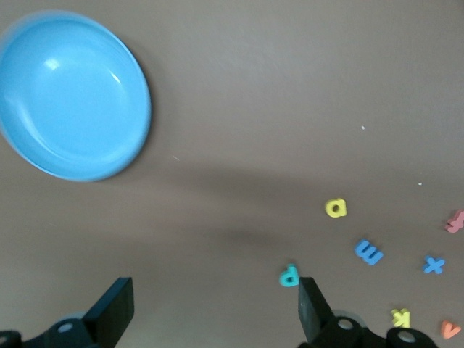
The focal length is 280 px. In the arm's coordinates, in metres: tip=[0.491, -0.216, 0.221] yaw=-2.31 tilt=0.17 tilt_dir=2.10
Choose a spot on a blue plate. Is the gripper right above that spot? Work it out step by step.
Blue plate: at (75, 96)
Going straight down, the gripper lands at: (235, 181)
Error right in the image ≈ -0.204 m
Error up in the image ≈ 0.116 m
Image right, in the arm's axes = (cos(yaw), sin(yaw)) = (cos(-2.31), sin(-2.31)) = (-0.674, -0.739)
Image up, in the arm's axes = (-sin(yaw), cos(yaw)) = (0.739, -0.674)
Move = error right × image right + error up × image up = -0.204 × (-0.674, -0.739) + 0.116 × (0.739, -0.674) = (0.223, 0.073) m
Goal = tip + move = (0.491, -0.216) + (0.223, 0.073) = (0.714, -0.143) m
Length of the move = √(0.223² + 0.073²) = 0.235 m
Lined up (within 0.02 m)? 0.235 ≥ 0.02, so no
